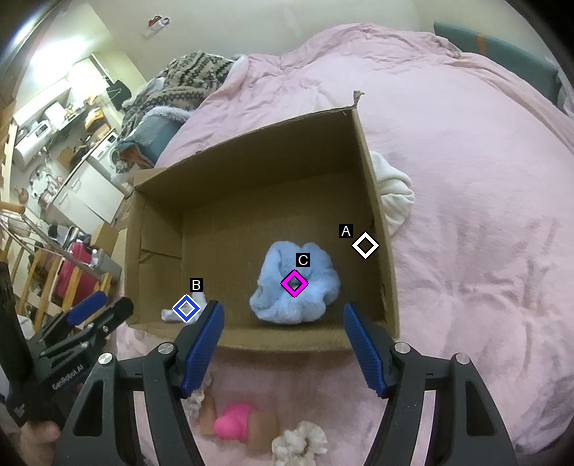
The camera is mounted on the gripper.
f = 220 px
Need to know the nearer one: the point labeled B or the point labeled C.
point labeled C
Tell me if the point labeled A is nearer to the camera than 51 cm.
Yes
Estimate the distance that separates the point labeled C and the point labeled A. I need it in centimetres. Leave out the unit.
8.9
